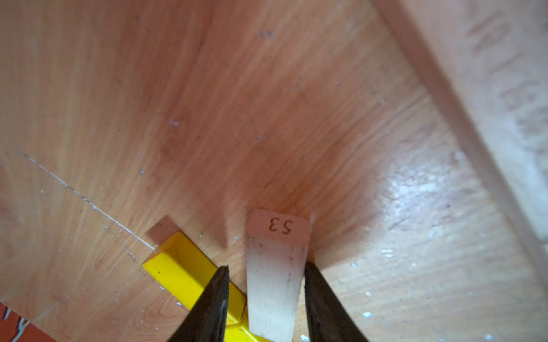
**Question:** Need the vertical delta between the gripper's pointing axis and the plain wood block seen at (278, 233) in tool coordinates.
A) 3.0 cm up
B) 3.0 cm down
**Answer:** A)

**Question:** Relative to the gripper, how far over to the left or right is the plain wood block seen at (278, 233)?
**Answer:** 0.4 cm right

